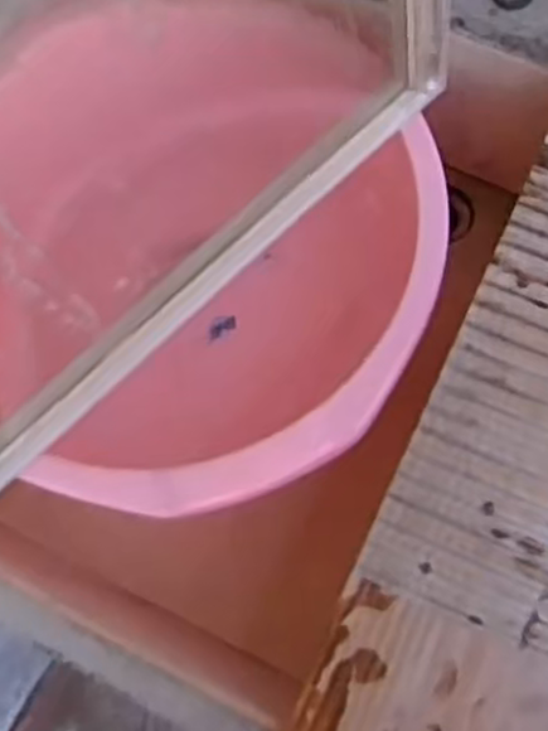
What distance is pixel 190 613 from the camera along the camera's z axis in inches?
31.22

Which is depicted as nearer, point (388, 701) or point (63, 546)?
point (388, 701)

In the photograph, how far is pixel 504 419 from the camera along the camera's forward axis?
0.595 meters

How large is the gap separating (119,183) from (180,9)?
0.160 metres

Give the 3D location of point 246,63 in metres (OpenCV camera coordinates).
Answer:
(-0.022, -0.270, 0.851)

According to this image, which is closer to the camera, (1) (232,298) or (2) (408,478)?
(2) (408,478)

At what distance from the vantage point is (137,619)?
33.10 inches

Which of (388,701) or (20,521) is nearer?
(388,701)

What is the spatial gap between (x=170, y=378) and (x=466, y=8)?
41.1 centimetres

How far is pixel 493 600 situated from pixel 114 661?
0.778 ft

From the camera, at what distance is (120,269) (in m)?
0.844

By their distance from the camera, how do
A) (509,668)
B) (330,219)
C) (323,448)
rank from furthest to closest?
1. (330,219)
2. (323,448)
3. (509,668)

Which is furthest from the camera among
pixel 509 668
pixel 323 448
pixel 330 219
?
pixel 330 219

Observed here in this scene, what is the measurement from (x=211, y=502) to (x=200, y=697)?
0.122m

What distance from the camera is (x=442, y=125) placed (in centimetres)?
81.9

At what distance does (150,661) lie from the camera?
1.984 feet

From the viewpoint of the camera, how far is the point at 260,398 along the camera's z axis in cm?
88.8

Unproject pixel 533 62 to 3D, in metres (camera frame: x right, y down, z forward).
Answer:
(0.199, -0.233, 0.697)

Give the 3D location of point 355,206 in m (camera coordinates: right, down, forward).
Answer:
(0.074, -0.140, 0.819)

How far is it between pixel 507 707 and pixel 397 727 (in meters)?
0.066

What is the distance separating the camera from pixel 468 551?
1.894 ft

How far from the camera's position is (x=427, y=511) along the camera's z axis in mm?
592

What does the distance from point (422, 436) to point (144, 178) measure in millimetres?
381
